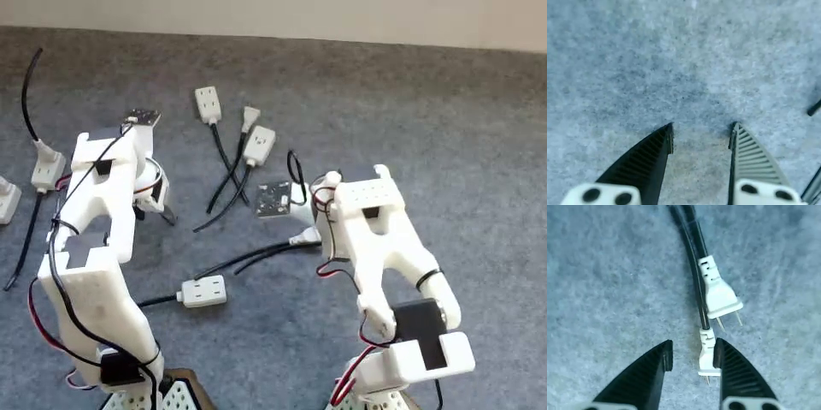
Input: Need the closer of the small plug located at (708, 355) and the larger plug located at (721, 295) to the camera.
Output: The larger plug.
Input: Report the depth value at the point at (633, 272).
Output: 5.0 inches.
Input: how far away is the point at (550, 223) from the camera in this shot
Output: 4.5 inches.
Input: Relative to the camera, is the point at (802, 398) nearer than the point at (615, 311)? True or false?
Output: False.
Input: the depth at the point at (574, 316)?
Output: 5.7 inches.
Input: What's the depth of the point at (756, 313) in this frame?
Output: 5.5 inches.
